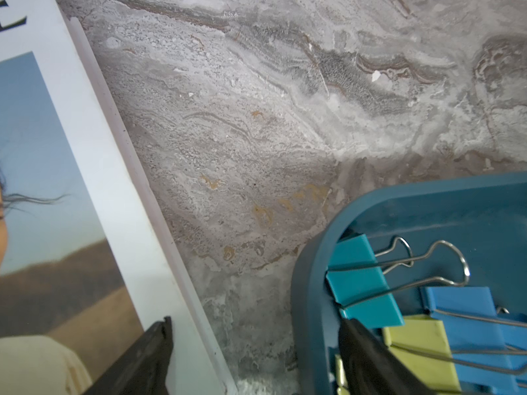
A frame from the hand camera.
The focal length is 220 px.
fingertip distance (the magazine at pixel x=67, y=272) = 8 centimeters
